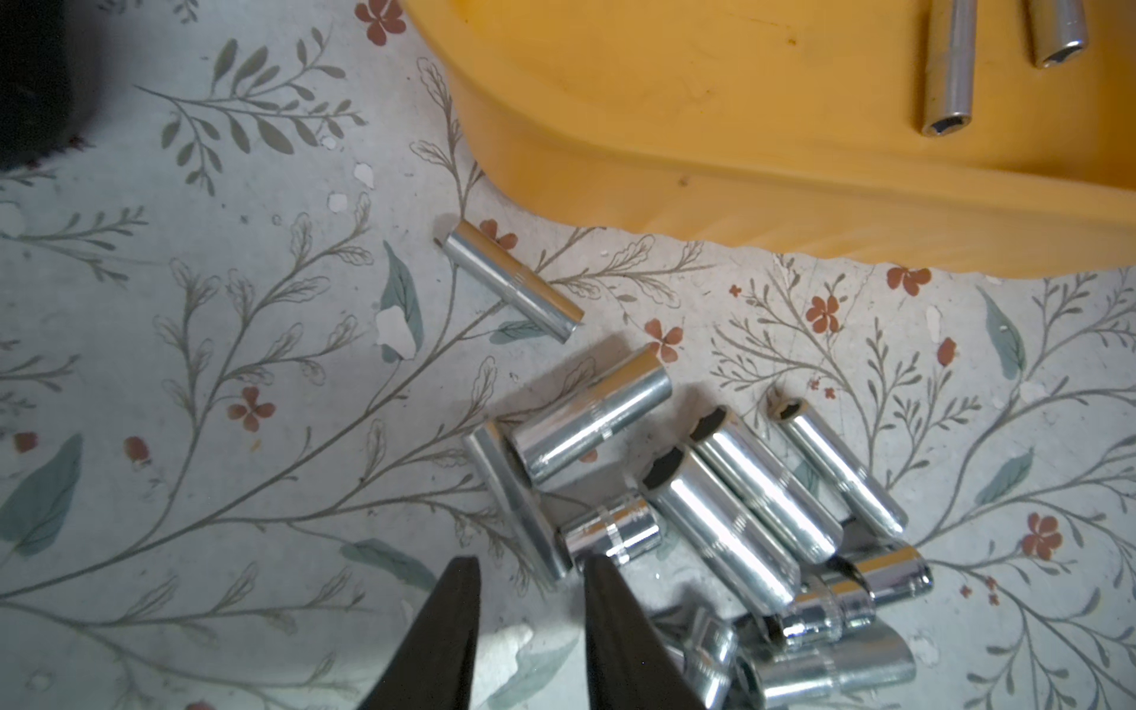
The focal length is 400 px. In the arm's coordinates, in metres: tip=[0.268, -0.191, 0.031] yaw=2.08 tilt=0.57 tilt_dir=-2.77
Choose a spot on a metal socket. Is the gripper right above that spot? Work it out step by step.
Metal socket: at (720, 522)
Spot straight below the gripper: (534, 540)
Offset right in the picture ≈ 0.050 m
Offset up in the picture ≈ 0.006 m
Picture right, in the arm's axes = (cos(yaw), sin(yaw)) = (cos(2.08), sin(2.08)) = (-0.487, 0.873)
Picture up, in the arm's axes = (-sin(yaw), cos(yaw)) = (-0.873, -0.487)
Move = offset right × picture right + offset up × picture up = 0.050 × (-0.487, 0.873) + 0.006 × (-0.873, -0.487) = (-0.030, 0.041) m
New position = tip + move = (0.268, -0.191) + (-0.030, 0.041) = (0.238, -0.150) m
Length of the move = √((-0.030)² + 0.041²) = 0.051 m
Lined up (within 0.02 m)? 0.051 ≥ 0.02, so no
